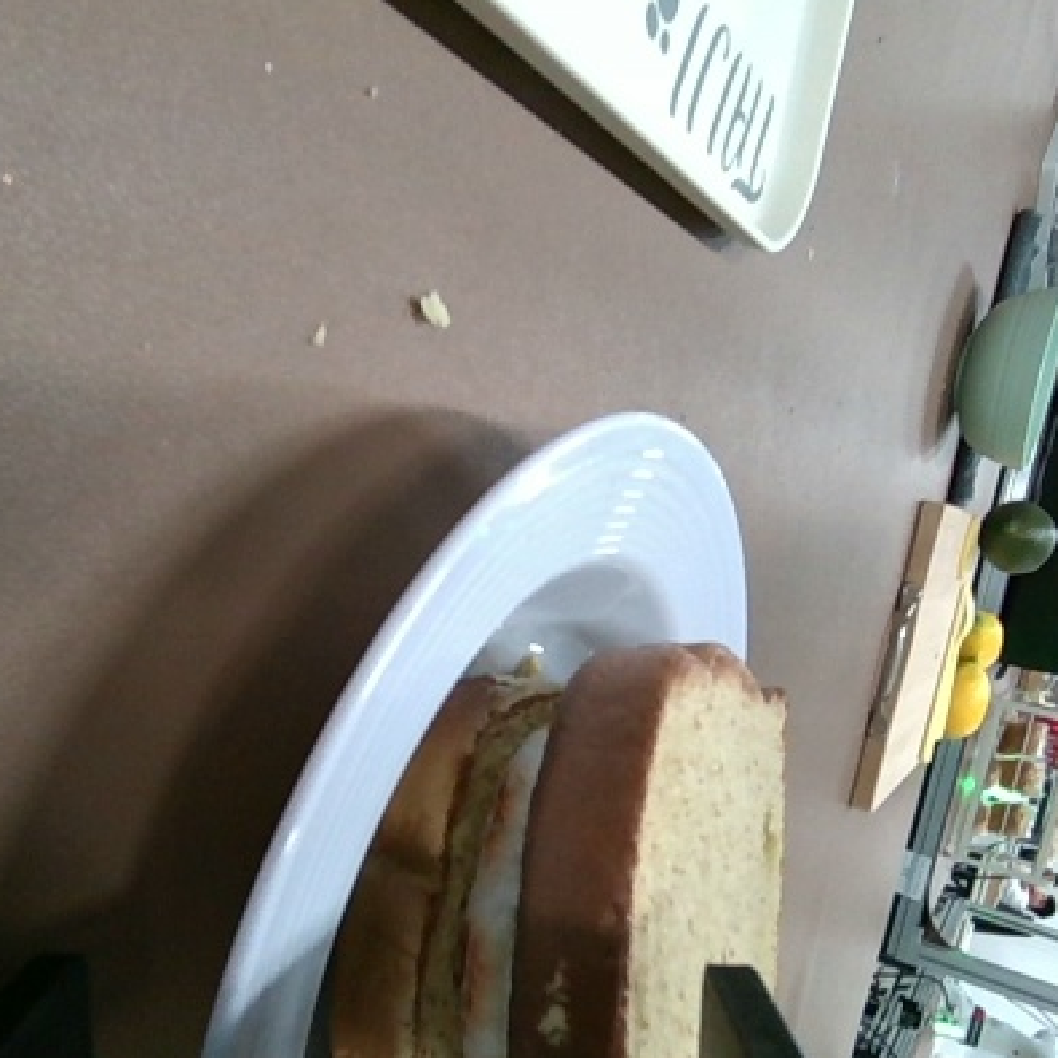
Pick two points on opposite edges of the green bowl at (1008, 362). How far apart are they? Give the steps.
True size ≈ 11.4 cm
Edge pixels: (984, 454), (1029, 294)
Size in the image = √((1029 - 984)² + (454 - 294)²) = 166 px
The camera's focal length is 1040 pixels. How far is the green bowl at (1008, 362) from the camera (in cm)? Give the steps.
Distance from the camera = focal length × true size / size in the image = 1040 × 11.4 / 166 = 71.4 cm
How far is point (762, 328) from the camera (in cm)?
35.4
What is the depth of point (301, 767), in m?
0.186
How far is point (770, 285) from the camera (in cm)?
35.2
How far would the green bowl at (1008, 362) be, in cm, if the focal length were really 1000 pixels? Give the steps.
Distance from the camera = focal length × true size / size in the image = 1000 × 11.4 / 166 = 68.7 cm
